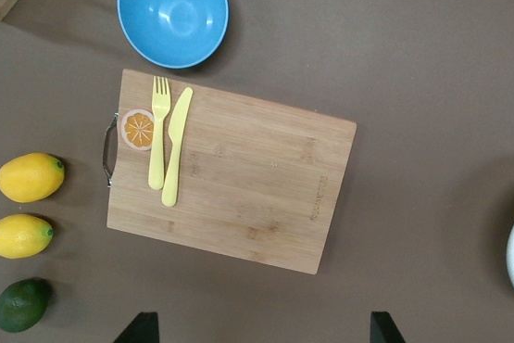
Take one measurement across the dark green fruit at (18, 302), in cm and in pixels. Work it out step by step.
Real size ≈ 6.3 cm
Edge pixels: (2, 294), (42, 314)
Size in pixels = √((42 − 2)² + (314 − 294)²) = 45 px
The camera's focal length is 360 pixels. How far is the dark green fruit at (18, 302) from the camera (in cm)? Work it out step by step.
Depth = focal length × real size ÷ size in pixels = 360 × 6.3 ÷ 45 = 50.4 cm
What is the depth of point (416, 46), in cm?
48.1
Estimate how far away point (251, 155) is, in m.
0.510
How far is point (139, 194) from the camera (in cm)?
52.7
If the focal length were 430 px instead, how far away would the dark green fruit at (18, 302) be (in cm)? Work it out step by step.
Depth = focal length × real size ÷ size in pixels = 430 × 6.3 ÷ 45 = 60.2 cm
